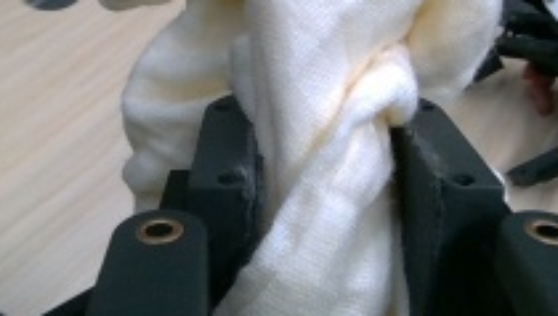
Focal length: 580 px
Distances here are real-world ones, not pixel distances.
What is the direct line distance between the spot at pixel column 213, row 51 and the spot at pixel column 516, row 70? 443 mm
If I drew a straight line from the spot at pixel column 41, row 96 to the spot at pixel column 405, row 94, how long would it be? 363 mm
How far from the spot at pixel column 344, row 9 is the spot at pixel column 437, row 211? 33 mm
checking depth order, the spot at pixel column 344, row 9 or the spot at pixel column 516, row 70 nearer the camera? The spot at pixel column 344, row 9
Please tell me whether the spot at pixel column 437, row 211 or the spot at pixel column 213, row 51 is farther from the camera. The spot at pixel column 213, row 51
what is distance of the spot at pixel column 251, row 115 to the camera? 99 mm
